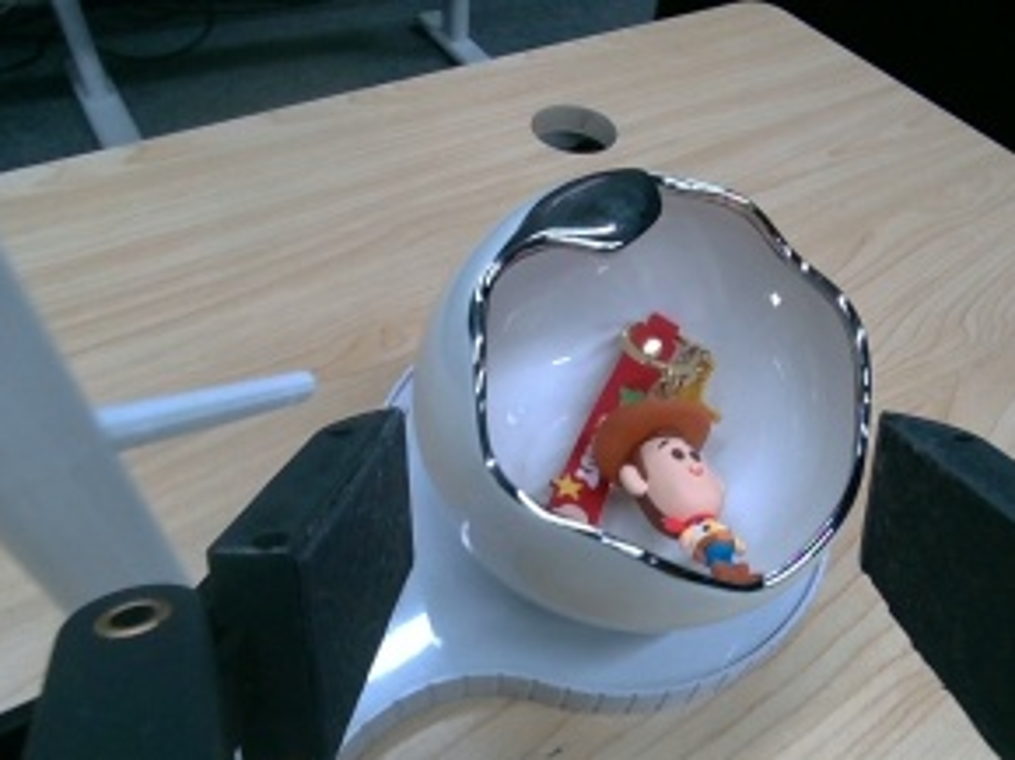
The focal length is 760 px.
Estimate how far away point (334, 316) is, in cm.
32.3
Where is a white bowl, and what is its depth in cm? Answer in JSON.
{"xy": [537, 341], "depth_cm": 26.8}
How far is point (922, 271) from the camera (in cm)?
39.8
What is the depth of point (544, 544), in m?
0.180
